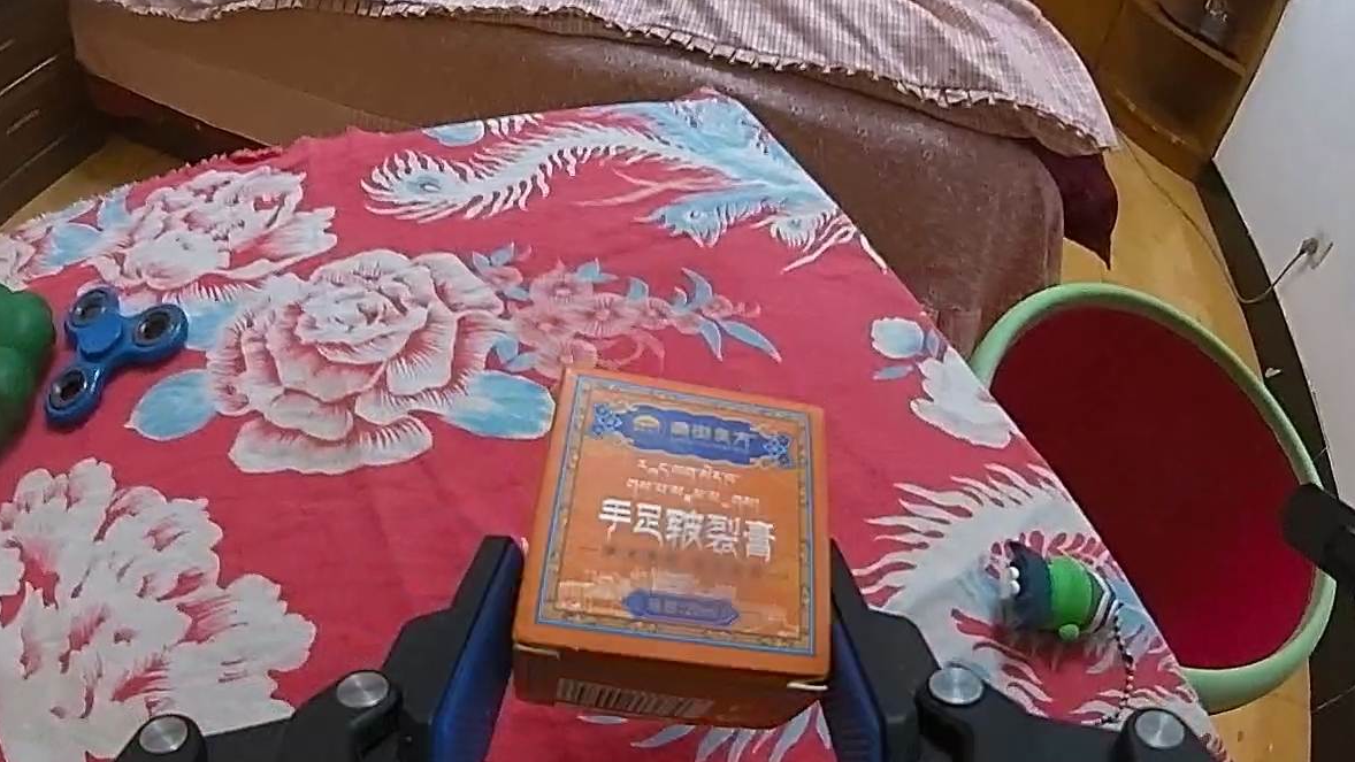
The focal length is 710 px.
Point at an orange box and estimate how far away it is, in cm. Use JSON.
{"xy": [679, 548], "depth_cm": 9.7}
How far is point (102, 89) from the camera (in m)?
1.095
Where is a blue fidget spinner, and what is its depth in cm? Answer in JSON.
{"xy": [110, 341], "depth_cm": 21.5}
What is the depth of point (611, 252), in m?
0.294
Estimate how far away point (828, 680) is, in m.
0.092
